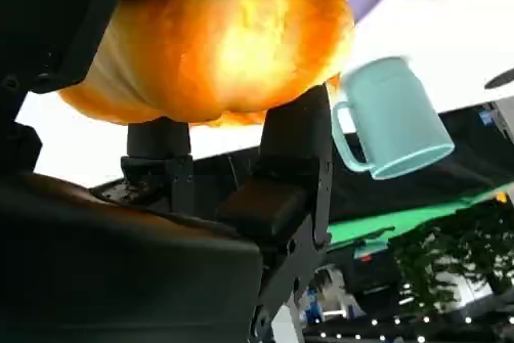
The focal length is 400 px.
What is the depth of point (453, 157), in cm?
91.1
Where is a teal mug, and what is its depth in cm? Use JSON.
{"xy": [404, 137], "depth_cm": 34.0}
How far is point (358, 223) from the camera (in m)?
0.84
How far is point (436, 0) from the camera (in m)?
0.30
